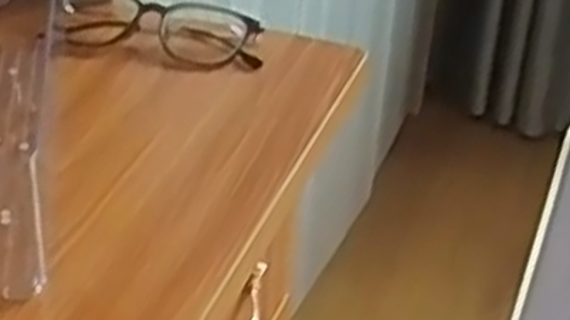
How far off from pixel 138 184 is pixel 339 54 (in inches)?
6.40

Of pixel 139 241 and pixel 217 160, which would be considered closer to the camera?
pixel 139 241

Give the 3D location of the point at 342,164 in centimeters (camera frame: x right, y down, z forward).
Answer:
(8.4, 0.8, 161.1)

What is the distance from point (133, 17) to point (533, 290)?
2.071 feet

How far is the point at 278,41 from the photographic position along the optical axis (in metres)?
0.686

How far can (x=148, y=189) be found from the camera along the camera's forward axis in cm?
59.2

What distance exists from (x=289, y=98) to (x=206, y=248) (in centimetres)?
12.7

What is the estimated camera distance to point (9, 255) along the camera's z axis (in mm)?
496

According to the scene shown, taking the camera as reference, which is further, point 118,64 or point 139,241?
point 118,64

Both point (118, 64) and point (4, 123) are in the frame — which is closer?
point (4, 123)

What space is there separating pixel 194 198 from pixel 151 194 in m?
0.030

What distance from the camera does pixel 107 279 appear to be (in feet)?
1.696

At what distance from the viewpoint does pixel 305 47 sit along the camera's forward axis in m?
0.677

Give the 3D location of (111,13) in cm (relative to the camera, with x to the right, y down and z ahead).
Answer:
(-11.4, -9.6, 70.4)

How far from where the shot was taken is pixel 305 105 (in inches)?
26.38

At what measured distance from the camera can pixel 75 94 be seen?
62.9cm

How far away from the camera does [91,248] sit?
52.9cm

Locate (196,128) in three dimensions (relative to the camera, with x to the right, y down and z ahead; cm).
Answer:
(-5.3, -1.9, 64.1)

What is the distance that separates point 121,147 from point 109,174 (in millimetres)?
26

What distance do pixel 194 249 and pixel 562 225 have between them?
2.294 ft

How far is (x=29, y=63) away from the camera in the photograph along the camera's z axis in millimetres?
643
